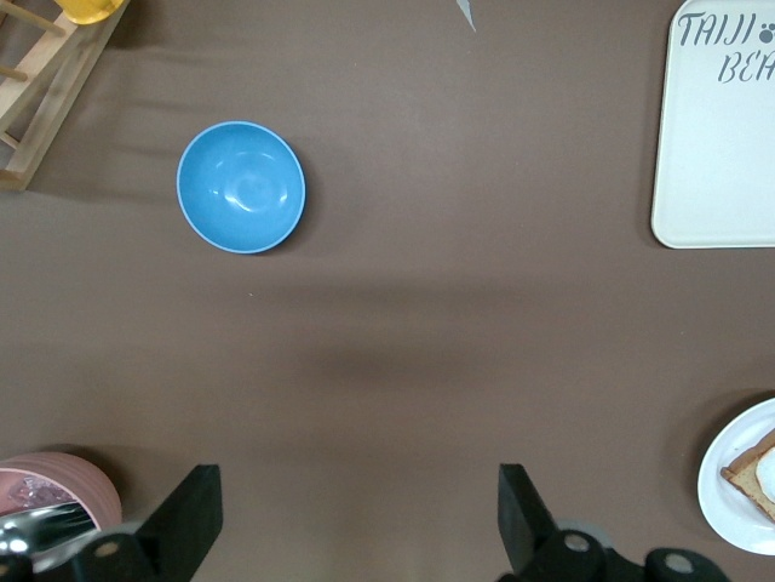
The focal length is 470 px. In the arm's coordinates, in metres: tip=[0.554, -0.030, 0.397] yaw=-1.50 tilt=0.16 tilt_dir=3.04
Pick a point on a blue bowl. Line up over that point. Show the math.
Blue bowl: at (240, 176)
Spot straight below the gripper: (392, 264)
Error right in the image ≈ -0.168 m
Error up in the image ≈ 0.105 m
Image right, in the arm's axes = (cos(yaw), sin(yaw)) = (cos(-1.50), sin(-1.50)) = (0.071, -0.997)
Image up, in the arm's axes = (-sin(yaw), cos(yaw)) = (0.997, 0.071)
Move = error right * image right + error up * image up = -0.168 * (0.071, -0.997) + 0.105 * (0.997, 0.071) = (0.093, 0.175) m
New position = tip + move = (0.554, -0.030) + (0.093, 0.175) = (0.647, 0.145) m
Distance to move = sqrt(0.093^2 + 0.175^2) = 0.198 m
Lined up before the move (within 0.02 m)? 0.198 >= 0.02, so no
